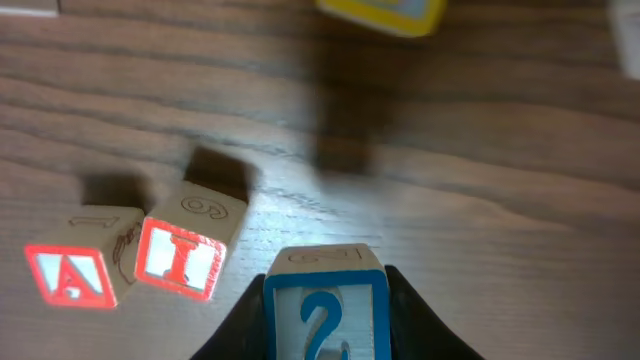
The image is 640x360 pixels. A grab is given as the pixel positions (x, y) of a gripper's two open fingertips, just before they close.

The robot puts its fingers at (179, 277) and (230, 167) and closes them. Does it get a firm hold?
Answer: Yes

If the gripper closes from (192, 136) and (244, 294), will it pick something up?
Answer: Yes

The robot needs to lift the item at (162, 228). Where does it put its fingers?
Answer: [[187, 167], [233, 272]]

